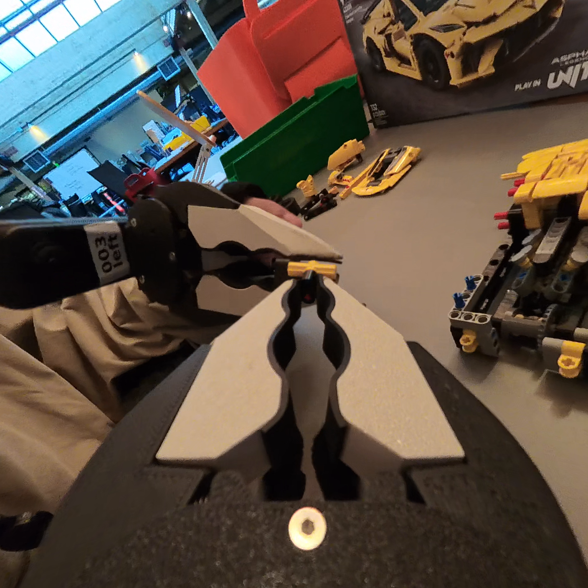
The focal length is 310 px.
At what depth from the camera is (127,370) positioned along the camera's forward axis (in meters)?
0.358

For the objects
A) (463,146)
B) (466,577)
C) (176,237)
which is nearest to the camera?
(466,577)

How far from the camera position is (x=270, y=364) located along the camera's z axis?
87mm

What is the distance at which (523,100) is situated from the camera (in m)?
0.387

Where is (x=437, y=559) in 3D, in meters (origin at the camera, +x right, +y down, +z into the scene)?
(0.021, 0.040, 0.042)

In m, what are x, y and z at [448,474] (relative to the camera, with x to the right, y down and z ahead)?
(0.031, 0.036, 0.057)

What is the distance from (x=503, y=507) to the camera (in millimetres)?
51

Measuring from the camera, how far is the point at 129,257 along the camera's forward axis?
0.237 metres

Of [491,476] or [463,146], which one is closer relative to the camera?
[491,476]

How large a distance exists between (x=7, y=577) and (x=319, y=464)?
233 mm

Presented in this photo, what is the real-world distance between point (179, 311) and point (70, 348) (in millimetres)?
214

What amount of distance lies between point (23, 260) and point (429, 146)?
0.480m

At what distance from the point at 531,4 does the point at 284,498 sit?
20.53 inches

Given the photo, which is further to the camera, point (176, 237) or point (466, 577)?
point (176, 237)

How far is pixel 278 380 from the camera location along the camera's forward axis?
8.1cm

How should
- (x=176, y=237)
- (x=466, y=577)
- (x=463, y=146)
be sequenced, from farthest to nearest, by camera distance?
(x=463, y=146) → (x=176, y=237) → (x=466, y=577)

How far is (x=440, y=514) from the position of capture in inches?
1.86

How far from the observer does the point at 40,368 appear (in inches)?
12.39

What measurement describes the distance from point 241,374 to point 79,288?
165mm

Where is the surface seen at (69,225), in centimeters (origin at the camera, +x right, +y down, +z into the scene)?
(-12.8, -3.8, 19.0)

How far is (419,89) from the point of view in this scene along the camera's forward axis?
50.0cm

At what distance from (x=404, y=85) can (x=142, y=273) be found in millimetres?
518
